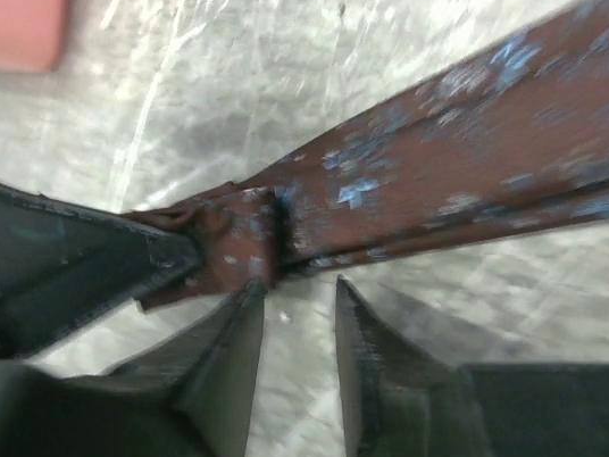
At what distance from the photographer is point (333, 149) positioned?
0.162m

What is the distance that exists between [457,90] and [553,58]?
0.027 metres

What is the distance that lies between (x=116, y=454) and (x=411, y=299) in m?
0.113

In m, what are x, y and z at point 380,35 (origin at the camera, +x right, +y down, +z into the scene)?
(0.026, -0.067, 0.156)

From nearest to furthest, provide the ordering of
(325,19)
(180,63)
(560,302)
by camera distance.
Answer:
(560,302), (325,19), (180,63)

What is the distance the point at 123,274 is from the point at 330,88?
0.107 m

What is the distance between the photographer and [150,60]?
0.826 feet

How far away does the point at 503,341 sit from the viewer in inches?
5.01

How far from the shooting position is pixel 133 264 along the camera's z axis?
0.175 metres

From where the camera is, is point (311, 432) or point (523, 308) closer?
point (523, 308)

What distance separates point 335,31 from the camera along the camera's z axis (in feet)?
0.551

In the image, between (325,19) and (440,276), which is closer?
(440,276)

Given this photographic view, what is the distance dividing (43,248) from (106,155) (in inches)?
5.45

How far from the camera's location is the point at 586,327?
11.4 cm

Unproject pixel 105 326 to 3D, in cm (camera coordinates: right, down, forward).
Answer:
(-12.7, 6.2, 28.4)

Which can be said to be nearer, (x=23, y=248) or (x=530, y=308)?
(x=530, y=308)

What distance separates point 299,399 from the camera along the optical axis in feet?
0.583

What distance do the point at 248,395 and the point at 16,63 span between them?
32.8 cm

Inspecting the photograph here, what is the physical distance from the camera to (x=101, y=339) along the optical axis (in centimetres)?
28.7

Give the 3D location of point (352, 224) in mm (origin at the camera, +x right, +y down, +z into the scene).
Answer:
(16, -1, 148)

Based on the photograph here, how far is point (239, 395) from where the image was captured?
3.85 inches

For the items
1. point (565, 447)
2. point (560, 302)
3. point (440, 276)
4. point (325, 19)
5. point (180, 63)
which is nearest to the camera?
point (565, 447)

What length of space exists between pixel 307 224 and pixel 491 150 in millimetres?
68
